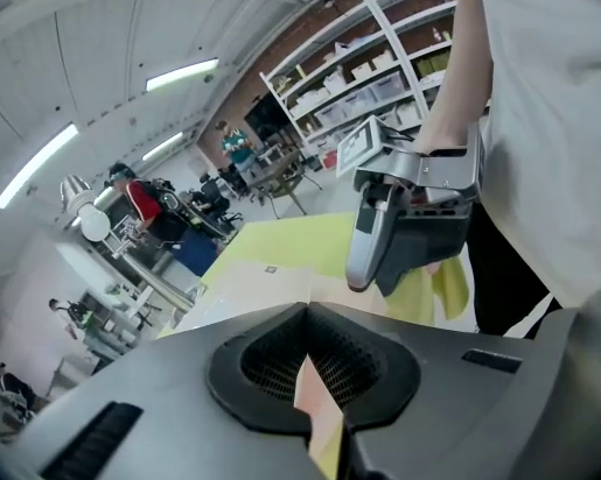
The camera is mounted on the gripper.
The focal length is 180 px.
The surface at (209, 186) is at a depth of 3219 mm.
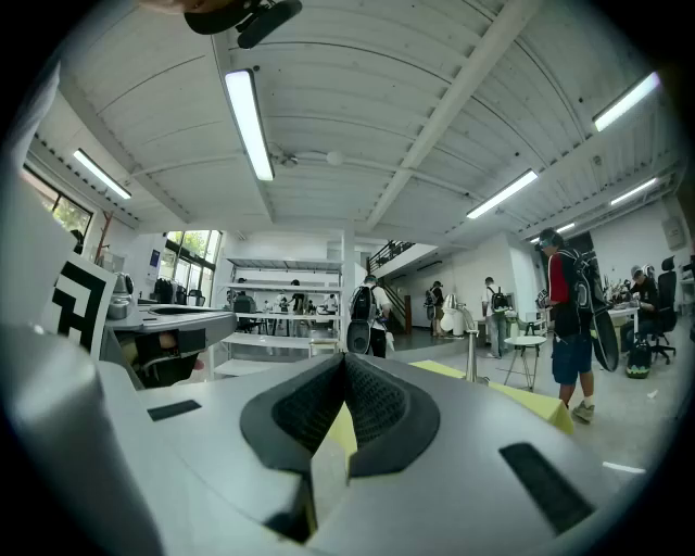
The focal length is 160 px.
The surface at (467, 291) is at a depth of 4044 mm.
